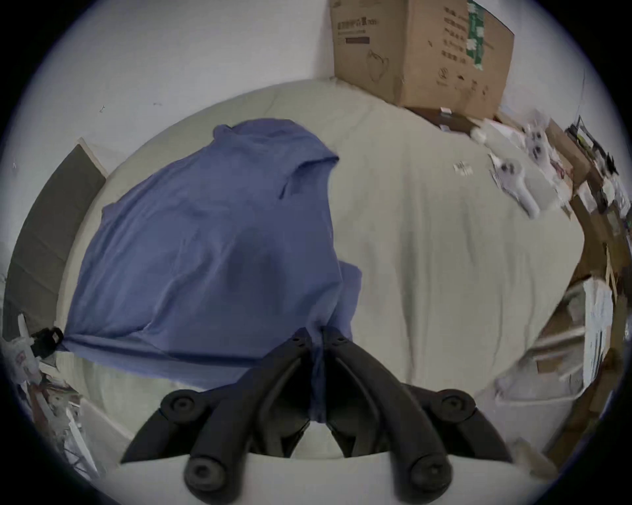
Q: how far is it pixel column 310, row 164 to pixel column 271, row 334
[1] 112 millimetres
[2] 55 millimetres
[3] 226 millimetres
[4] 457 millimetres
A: [3]
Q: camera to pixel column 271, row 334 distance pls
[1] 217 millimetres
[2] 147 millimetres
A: [2]
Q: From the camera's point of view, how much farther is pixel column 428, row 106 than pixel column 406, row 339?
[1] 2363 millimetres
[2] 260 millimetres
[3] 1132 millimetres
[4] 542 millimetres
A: [2]
